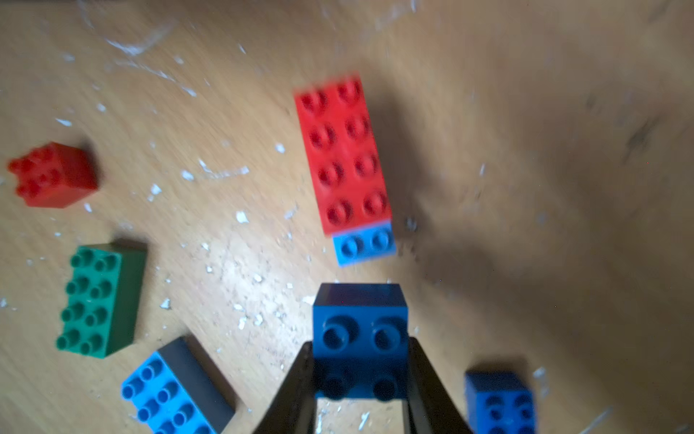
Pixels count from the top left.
### which direction does the green rectangle near (100, 301) need to be dragged to reach the dark-blue square brick near (360, 331), right or left?
right

### When the dark-blue square brick near (360, 331) is the comparison point, does the light-blue rectangle near (172, 391) sit farther from the camera or closer to it?
farther

### The long red brick near (344, 154) is where the green rectangle near (100, 301) needs to go. Does it have to move closer to the camera or farther from the camera?
closer

### one word, left or right: which side of the long red brick near (344, 154) is the light-blue rectangle near (172, 391) on in the picture?
left

